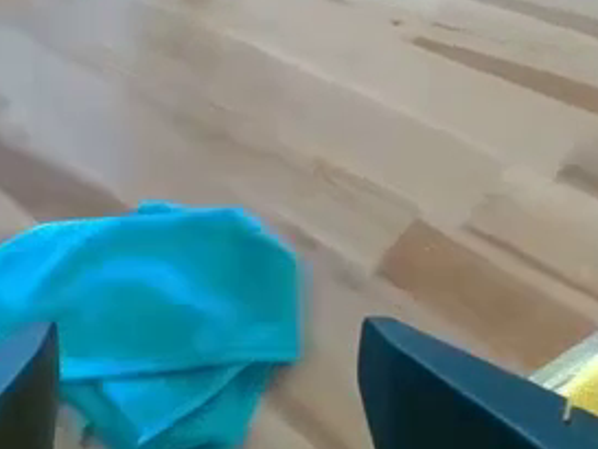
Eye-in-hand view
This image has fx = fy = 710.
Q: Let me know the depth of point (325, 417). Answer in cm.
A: Approx. 35.3cm
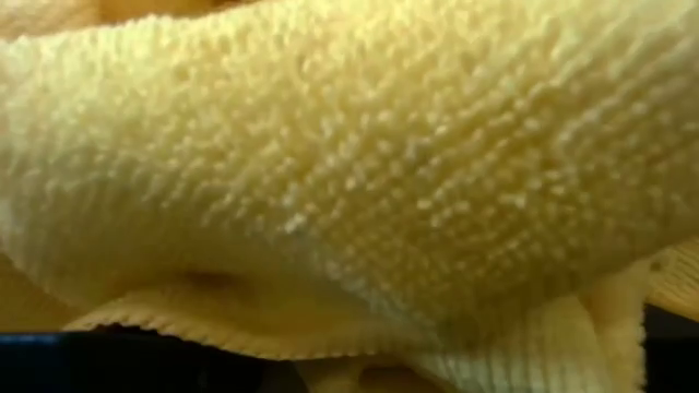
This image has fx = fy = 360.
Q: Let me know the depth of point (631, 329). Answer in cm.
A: Approx. 5.9cm
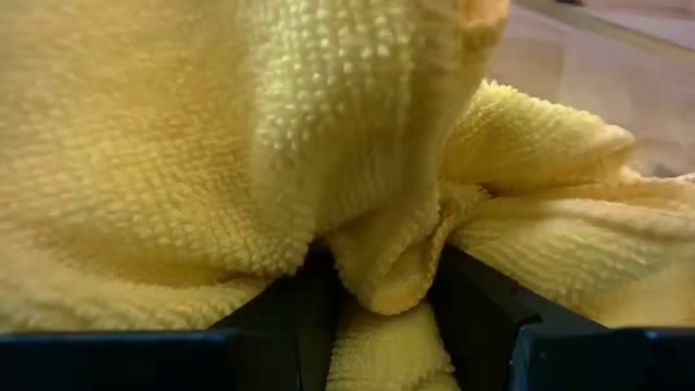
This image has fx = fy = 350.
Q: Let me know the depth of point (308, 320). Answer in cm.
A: Approx. 6.5cm
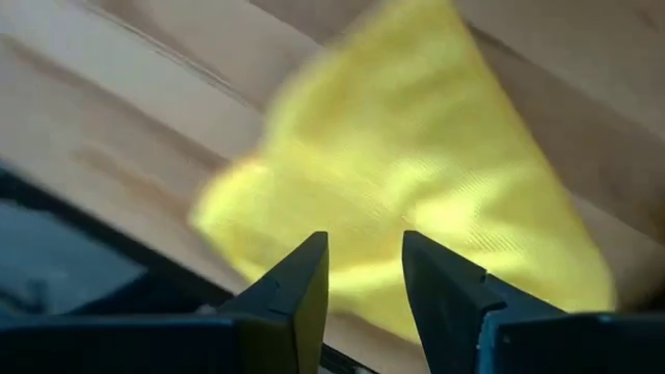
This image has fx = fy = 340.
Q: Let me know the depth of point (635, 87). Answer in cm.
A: Approx. 16.6cm
